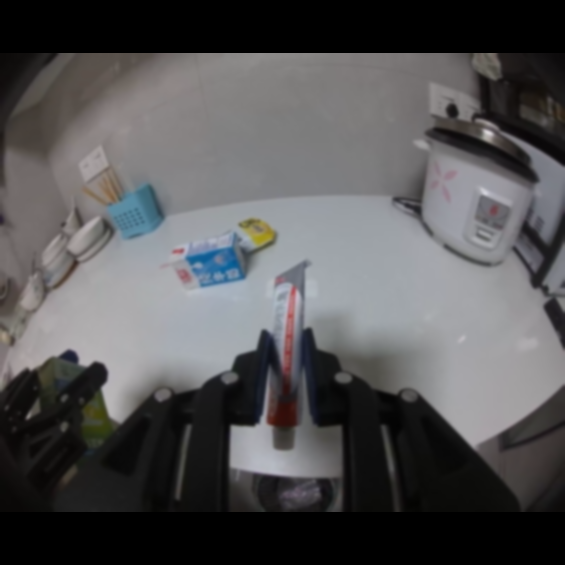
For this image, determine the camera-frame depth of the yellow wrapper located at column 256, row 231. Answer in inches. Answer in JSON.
{"answer_in": 15.3}
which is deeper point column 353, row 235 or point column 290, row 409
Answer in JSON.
{"answer": "point column 353, row 235"}
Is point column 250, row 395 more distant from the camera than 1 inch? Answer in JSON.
{"answer": true}
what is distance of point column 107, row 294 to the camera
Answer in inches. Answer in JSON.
{"answer_in": 14.6}
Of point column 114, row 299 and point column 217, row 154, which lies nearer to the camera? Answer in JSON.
{"answer": "point column 114, row 299"}
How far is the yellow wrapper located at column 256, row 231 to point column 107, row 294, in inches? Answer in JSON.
{"answer_in": 14.8}
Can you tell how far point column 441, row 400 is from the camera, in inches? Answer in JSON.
{"answer_in": 6.6}
